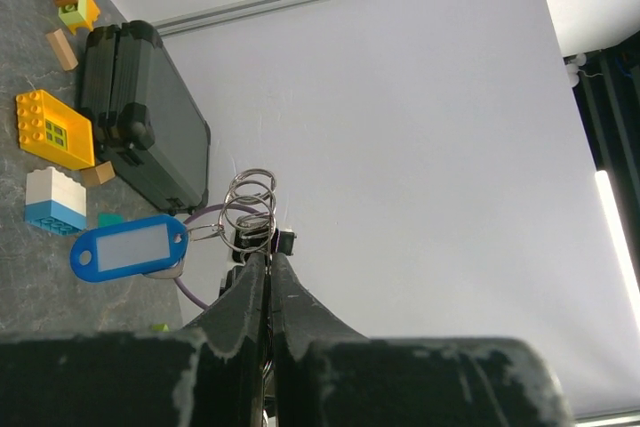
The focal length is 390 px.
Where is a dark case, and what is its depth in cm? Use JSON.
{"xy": [152, 137], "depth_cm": 55.9}
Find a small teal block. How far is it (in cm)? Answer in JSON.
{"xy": [51, 217], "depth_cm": 41.3}
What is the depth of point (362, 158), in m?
0.855
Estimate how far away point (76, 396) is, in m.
0.031
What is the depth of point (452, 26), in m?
0.863
